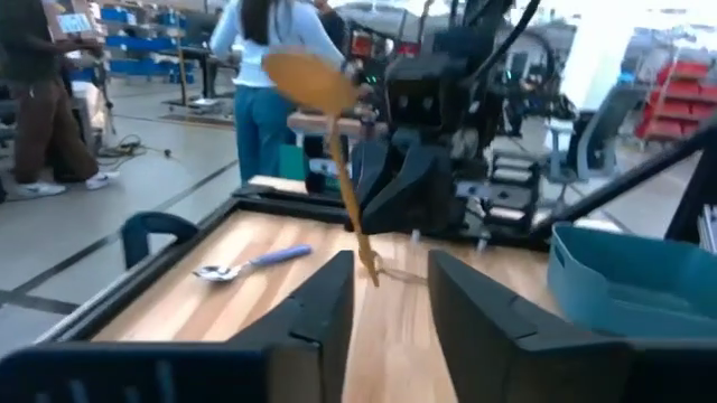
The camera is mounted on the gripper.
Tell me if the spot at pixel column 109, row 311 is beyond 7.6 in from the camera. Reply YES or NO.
YES
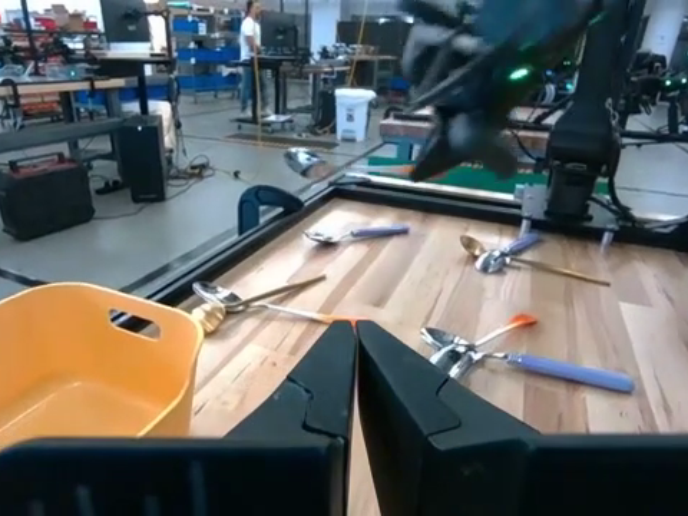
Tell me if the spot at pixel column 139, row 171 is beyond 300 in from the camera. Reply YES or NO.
NO
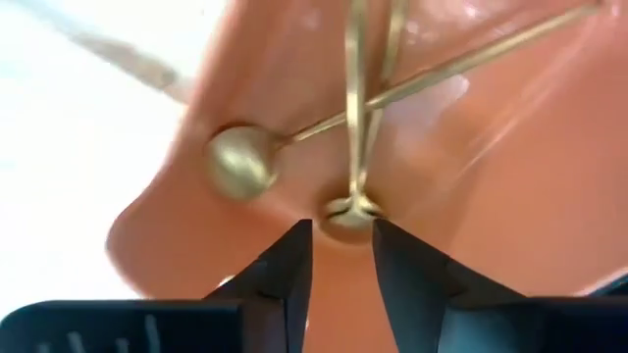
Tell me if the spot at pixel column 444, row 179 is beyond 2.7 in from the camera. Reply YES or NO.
YES
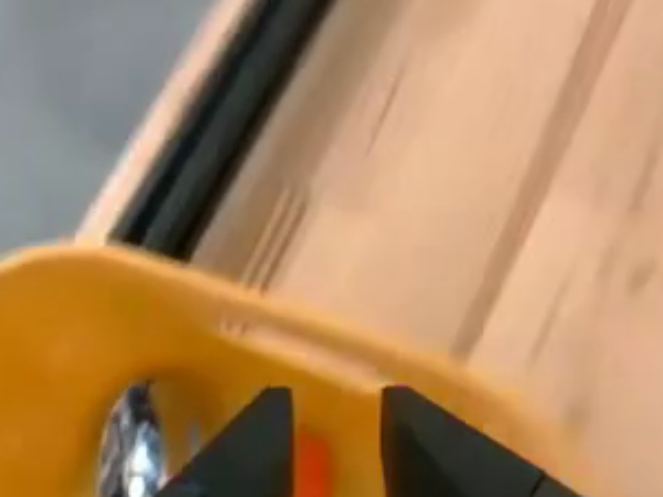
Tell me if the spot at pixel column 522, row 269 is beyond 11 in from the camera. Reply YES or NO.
NO
